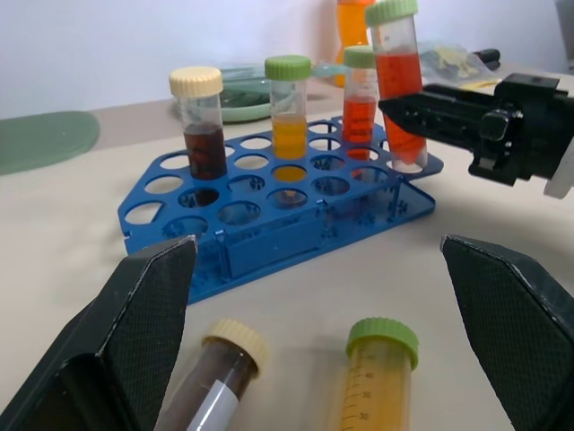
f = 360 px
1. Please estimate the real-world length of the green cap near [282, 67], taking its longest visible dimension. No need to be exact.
about 3cm
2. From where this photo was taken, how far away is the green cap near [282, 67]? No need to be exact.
about 25cm
